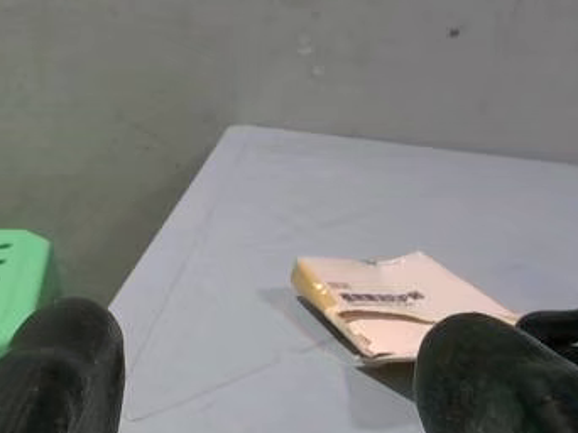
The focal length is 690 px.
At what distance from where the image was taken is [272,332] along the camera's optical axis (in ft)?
1.133

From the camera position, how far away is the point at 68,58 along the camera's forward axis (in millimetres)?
815

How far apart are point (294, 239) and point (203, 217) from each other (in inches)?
2.72

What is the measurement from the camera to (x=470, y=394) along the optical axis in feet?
0.286

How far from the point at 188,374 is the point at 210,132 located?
57.6 cm

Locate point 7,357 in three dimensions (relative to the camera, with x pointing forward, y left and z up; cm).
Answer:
(7.2, 3.1, -1.6)

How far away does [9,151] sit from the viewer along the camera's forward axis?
836mm

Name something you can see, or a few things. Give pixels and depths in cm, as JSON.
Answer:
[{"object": "carton", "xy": [403, 303], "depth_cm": 37.5}]

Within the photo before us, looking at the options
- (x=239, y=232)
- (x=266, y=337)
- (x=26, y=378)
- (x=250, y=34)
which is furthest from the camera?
(x=250, y=34)

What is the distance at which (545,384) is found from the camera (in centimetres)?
7.6

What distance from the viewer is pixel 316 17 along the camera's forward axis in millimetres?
833

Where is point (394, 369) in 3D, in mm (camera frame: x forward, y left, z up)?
(328, -50, -73)

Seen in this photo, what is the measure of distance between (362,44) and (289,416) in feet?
2.110

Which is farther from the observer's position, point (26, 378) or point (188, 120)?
point (188, 120)

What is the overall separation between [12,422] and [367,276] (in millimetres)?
342

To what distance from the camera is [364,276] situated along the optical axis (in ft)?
1.289

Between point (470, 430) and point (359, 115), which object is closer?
point (470, 430)

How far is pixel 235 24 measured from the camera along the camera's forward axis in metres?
0.824
